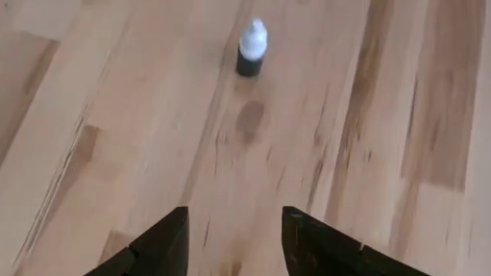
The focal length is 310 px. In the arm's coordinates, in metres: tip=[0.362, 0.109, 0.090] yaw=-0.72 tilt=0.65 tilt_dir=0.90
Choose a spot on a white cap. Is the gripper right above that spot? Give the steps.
White cap: at (254, 40)
Spot straight below the gripper: (229, 237)
Gap right in the picture ~ 0.015 m
Gap up in the picture ~ 0.117 m
Picture right, in the arm's axes = (cos(yaw), sin(yaw)) = (cos(-0.72), sin(-0.72)) = (0.752, -0.659)
Picture up, in the arm's axes = (-sin(yaw), cos(yaw)) = (0.659, 0.752)
Move = gap right * picture right + gap up * picture up = 0.015 * (0.752, -0.659) + 0.117 * (0.659, 0.752) = (0.088, 0.078) m
Target = tip + move = (0.362, 0.109) + (0.088, 0.078) = (0.450, 0.187) m
Distance to move = sqrt(0.088**2 + 0.078**2) = 0.118 m
Lined up (within 0.02 m)? 0.118 >= 0.02, so no
